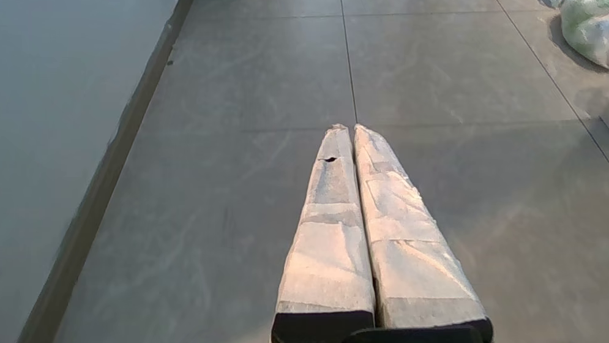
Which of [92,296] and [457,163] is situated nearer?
[92,296]

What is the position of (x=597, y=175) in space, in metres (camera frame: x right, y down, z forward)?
(0.701, 0.010, 0.926)

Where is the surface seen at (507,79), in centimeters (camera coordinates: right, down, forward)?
(61.4, -27.8, 117.8)

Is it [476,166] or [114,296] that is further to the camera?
[476,166]

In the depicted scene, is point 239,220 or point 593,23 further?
point 593,23

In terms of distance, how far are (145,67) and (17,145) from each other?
0.568m

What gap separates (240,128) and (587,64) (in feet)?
3.608

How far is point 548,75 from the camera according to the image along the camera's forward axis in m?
1.187

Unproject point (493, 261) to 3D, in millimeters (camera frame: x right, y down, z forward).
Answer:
(380, 181, 795)

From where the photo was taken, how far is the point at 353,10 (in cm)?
149.9

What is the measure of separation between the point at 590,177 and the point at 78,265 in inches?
45.56

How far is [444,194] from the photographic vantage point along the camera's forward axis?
2.986 ft

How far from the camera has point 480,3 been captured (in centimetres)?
149.8

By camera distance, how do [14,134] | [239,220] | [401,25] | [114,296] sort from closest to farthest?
[14,134] → [114,296] → [239,220] → [401,25]

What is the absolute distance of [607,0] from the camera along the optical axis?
1.201m

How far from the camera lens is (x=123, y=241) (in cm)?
86.5

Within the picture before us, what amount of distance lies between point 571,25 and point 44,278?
1.595 m

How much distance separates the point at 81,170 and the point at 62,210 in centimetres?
10.2

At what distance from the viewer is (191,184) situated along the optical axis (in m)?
0.960

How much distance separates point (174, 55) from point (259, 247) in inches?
31.86

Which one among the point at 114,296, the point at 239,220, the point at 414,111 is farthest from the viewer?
the point at 414,111

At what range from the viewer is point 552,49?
127.4 cm

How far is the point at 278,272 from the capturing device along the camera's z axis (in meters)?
0.774
